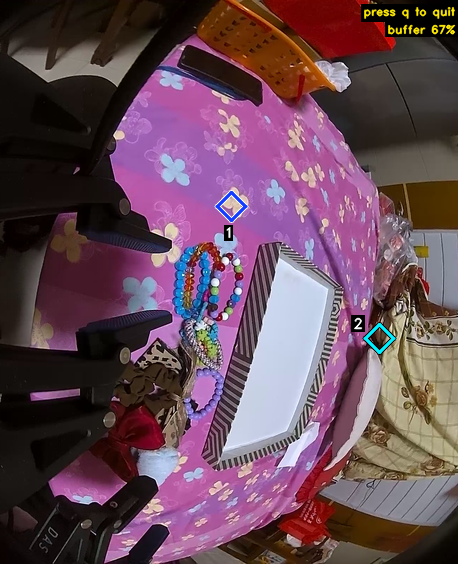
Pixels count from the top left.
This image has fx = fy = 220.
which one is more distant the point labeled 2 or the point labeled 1 I think the point labeled 2.
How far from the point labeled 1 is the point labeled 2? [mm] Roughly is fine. Roughly 895 mm in a straight line.
